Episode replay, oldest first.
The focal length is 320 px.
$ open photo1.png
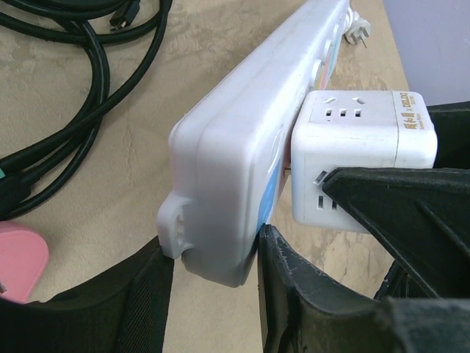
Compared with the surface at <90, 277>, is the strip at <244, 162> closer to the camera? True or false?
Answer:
true
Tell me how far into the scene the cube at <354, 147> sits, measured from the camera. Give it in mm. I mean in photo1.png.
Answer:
127
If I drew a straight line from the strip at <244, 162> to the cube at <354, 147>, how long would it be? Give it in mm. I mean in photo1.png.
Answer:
57
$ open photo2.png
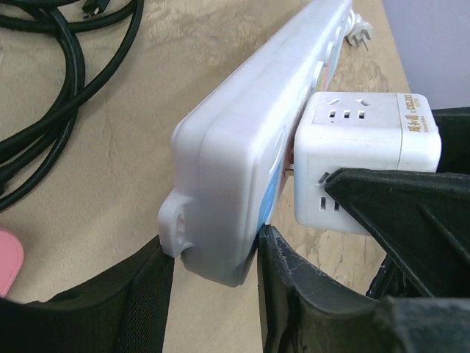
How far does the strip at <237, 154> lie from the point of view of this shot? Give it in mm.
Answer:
92
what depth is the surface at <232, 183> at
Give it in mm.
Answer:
96
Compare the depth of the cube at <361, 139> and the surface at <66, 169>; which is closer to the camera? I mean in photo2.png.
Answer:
cube at <361, 139>
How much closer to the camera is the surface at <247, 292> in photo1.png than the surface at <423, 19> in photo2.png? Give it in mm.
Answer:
239
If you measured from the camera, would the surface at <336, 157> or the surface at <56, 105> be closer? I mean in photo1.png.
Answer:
surface at <336, 157>
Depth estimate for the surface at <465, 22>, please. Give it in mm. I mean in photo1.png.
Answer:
485
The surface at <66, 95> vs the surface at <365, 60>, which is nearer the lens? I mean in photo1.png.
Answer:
surface at <66, 95>
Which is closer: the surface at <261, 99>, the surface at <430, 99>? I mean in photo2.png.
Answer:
surface at <261, 99>
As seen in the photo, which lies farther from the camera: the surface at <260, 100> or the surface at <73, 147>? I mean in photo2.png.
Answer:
surface at <73, 147>
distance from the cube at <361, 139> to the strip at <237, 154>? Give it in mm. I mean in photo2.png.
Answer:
62
